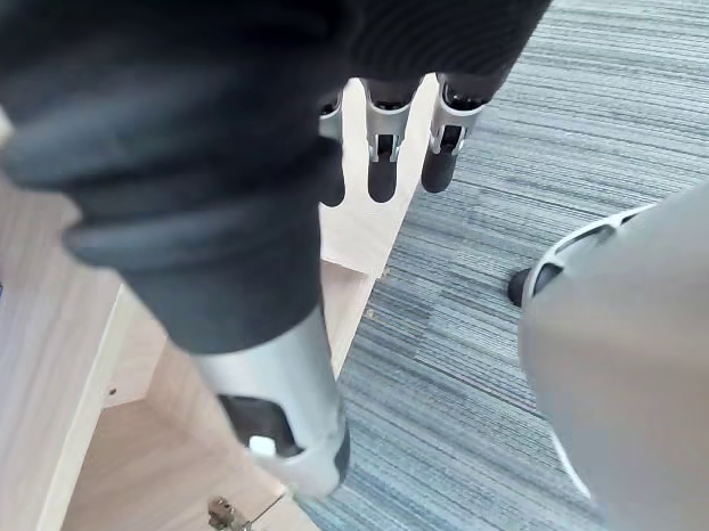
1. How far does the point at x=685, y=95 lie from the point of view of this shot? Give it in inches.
It's 20.4 inches away.
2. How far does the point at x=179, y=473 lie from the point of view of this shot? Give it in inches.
It's 20.5 inches away.
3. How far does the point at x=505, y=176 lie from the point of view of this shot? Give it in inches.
It's 23.1 inches away.
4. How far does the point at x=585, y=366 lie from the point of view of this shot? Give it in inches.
It's 6.1 inches away.
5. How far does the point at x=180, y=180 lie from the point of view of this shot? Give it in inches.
It's 1.5 inches away.
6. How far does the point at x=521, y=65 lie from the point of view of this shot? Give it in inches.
It's 23.7 inches away.
